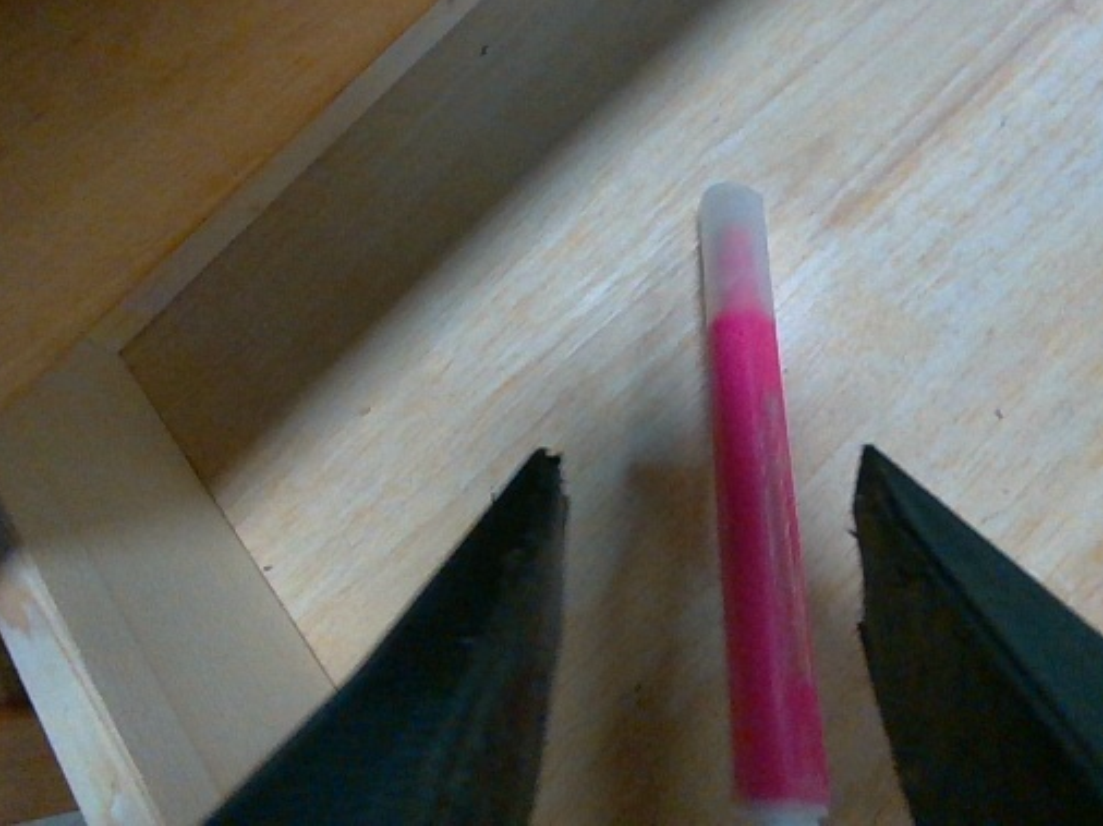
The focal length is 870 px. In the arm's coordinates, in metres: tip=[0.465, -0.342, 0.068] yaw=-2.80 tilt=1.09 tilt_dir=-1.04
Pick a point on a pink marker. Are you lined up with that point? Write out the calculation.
Pink marker: pixel (759, 606)
Spot straight below the gripper: (775, 618)
Gap right in the image ≈ -0.002 m
Gap up in the image ≈ 0.002 m
Image right, in the arm's axes = (cos(yaw), sin(yaw)) = (cos(-2.80), sin(-2.80)) = (-0.942, -0.335)
Image up, in the arm's axes = (-sin(yaw), cos(yaw)) = (0.335, -0.942)
Move = gap right × image right + gap up × image up = -0.002 × (-0.942, -0.335) + 0.002 × (0.335, -0.942) = (0.003, -0.001) m
Goal = tip + move = (0.465, -0.342) + (0.003, -0.001) = (0.468, -0.343) m
Length of the move = √(0.003² + (-0.001)²) = 0.003 m
Lined up (within 0.02 m)? 0.003 < 0.02, so yes
